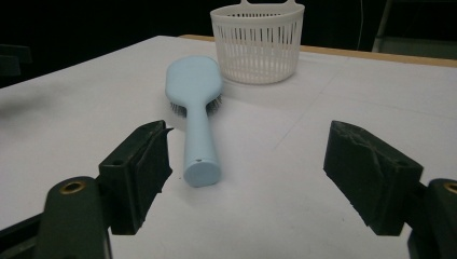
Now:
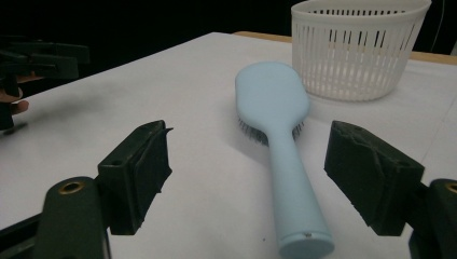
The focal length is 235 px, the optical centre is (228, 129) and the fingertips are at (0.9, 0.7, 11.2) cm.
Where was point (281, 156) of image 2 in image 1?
[192, 119]
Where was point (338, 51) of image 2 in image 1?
[249, 46]
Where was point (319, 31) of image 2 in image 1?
[232, 30]
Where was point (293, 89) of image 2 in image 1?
[211, 74]
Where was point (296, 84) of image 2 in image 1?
[214, 71]
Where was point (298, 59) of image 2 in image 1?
[221, 54]
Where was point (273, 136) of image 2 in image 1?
[189, 108]
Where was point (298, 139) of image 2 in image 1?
[216, 113]
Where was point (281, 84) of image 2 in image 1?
[202, 71]
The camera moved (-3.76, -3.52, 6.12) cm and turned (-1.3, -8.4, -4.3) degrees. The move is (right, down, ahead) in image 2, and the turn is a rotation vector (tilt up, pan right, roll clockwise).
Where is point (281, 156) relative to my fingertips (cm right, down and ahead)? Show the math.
Match in image 1: (192, 119)
Lens distortion: small
Without the rotation = (192, 119) rotated by (1.3, 8.4, 4.3) degrees = (228, 112)
Disparity in x = 228 - 281 = -53 px
Pixels from centre = 228 - 228 = 0 px
Depth = (focal length * move right - pixels from centre * move ahead) / disparity = (235 * (-3.76) - 0 * 6.12) / (-53) = (-883.6 - 0) / (-53) = -883.6 / (-53) = 16.7 cm
Right of the camera = (x - centre x) * depth / focal length = (281 - 228) * 16.7 / 235 = 3.8 cm
Down from the camera = (y - centre y) * depth / focal length = (156 - 129) * 16.7 / 235 = 1.9 cm
From the fingertips = (right, down, depth) - fingertips = (3.8, 1.9, 16.7) - (0.9, 0.7, 11.2) = (2.9, 1.2, 5.5) cm
Would closing now pinch that exact spot? no
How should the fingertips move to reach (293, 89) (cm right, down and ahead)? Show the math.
Match in image 1: (211, 74)
Lens distortion: small
Without the rotation = (211, 74) rotated by (1.3, 8.4, 4.3) degrees = (250, 68)
Disparity in x = 250 - 293 = -43 px
Pixels from centre = 250 - 228 = 22 px
Depth = (focal length * move right - pixels from centre * move ahead) / disparity = (235 * (-3.76) - 22 * 6.12) / (-43) = (-883.6 - 134.64) / (-43) = -1018.24 / (-43) = 23.7 cm
Right of the camera = (x - centre x) * depth / focal length = (293 - 228) * 23.7 / 235 = 6.6 cm
Down from the camera = (y - centre y) * depth / focal length = (89 - 129) * 23.7 / 235 = -4.0 cm
From the fingertips = (right, down, depth) - fingertips = (6.6, -4.0, 23.7) - (0.9, 0.7, 11.2) = (5.7, -4.7, 12.5) cm
Would closing now pinch that exact spot? no
